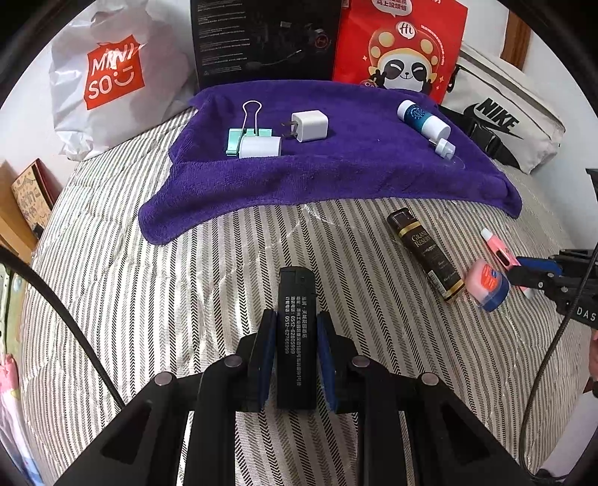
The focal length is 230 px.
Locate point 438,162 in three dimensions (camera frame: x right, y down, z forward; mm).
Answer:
(171, -116, 217)

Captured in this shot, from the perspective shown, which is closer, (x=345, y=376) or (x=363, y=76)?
(x=345, y=376)

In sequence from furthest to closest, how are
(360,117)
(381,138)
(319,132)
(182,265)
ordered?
(360,117) > (381,138) > (319,132) > (182,265)

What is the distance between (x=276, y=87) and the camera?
246 millimetres

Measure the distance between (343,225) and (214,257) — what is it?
9.4 cm

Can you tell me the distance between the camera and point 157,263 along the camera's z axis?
142 millimetres

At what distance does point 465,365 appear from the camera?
110 mm

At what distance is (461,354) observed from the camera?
115mm

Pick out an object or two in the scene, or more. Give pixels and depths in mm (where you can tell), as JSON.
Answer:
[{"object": "white Nike bag", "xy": [501, 120]}, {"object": "blue-and-white bottle", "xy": [422, 119], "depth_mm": 226}, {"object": "white Miniso bag", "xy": [112, 75]}, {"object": "green binder clip", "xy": [236, 137], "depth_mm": 186}, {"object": "white tape roll", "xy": [260, 147], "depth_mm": 162}, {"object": "purple towel", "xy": [336, 176], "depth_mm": 153}]

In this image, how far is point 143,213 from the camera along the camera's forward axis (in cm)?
13.6

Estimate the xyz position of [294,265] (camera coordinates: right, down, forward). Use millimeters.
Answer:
(0, 4, 146)

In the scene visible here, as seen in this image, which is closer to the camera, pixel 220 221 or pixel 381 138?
pixel 220 221

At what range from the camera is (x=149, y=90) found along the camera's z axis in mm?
186

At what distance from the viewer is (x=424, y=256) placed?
0.142m

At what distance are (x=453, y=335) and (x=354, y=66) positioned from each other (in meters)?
0.369

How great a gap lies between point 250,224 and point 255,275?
1.60 inches

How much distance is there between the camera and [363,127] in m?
0.239

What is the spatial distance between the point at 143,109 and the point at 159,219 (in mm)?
211
